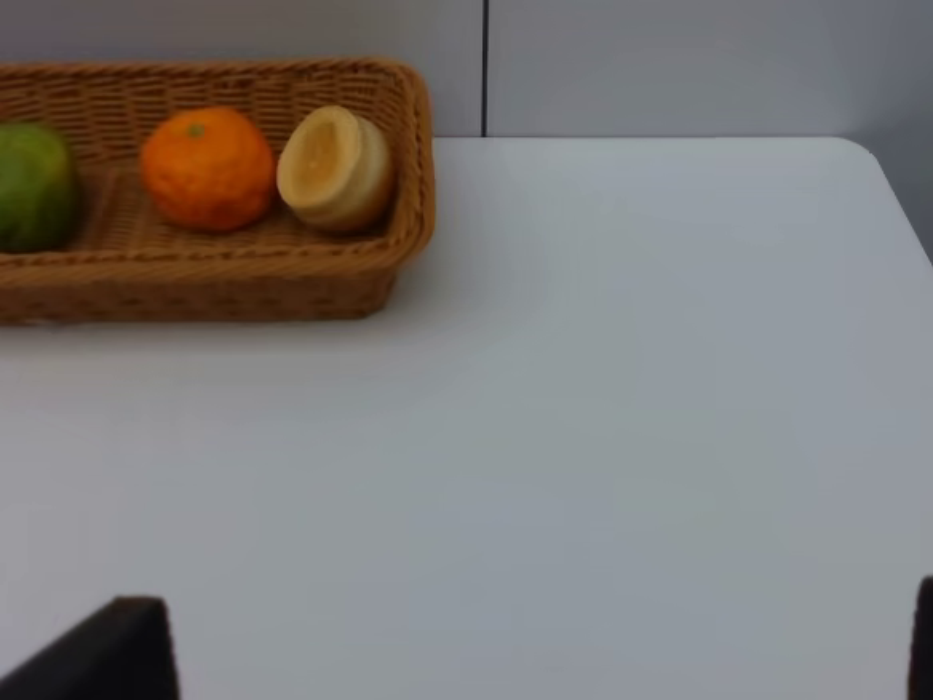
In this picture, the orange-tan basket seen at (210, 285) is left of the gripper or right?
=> Left
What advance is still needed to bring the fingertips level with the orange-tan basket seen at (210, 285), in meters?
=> 0.395 m
